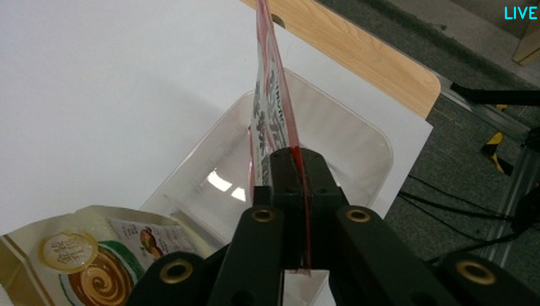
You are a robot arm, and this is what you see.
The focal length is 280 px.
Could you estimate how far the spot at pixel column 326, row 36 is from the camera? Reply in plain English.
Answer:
Relative to the camera, the spot at pixel column 326, row 36 sits at a depth of 39.1 cm.
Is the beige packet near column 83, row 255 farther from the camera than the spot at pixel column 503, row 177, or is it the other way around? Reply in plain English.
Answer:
Given the beige packet near column 83, row 255 and the spot at pixel column 503, row 177, the farther one from the lens is the spot at pixel column 503, row 177.
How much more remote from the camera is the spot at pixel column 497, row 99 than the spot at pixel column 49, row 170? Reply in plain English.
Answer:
The depth offset of the spot at pixel column 497, row 99 relative to the spot at pixel column 49, row 170 is 72.4 cm.
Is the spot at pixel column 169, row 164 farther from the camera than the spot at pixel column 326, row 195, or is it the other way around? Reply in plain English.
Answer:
Comparing the spot at pixel column 169, row 164 with the spot at pixel column 326, row 195, the object at greater depth is the spot at pixel column 169, row 164.
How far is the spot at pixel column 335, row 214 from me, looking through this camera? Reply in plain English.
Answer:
The range from the camera to the spot at pixel column 335, row 214 is 7.2 cm.
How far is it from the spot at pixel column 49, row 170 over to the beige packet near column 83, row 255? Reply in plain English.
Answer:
The straight-line distance between the spot at pixel column 49, row 170 and the beige packet near column 83, row 255 is 20.4 cm.
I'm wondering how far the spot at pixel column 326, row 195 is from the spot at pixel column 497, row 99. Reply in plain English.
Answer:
A straight line from the spot at pixel column 497, row 99 to the spot at pixel column 326, row 195 would be 125.1 cm long.
